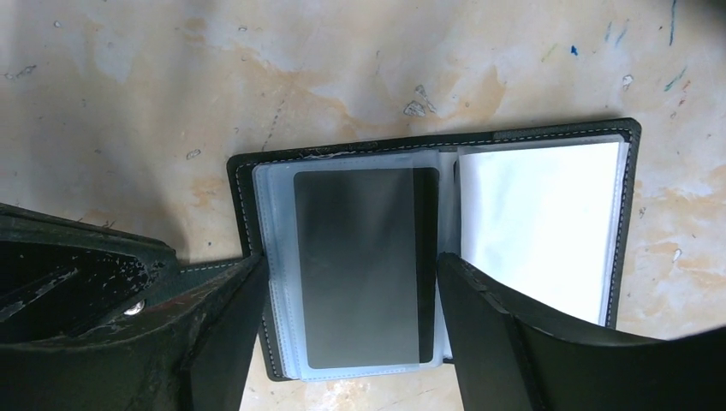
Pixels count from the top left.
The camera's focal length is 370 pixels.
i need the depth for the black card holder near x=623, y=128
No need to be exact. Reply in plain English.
In this image, the depth of the black card holder is roughly 144 mm.

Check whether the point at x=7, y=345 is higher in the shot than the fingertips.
No.

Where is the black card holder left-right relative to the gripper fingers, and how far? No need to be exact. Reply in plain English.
The lateral shift required before the jaws line up with the black card holder is 107 mm to the right.

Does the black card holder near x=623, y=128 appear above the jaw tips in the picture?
Yes.

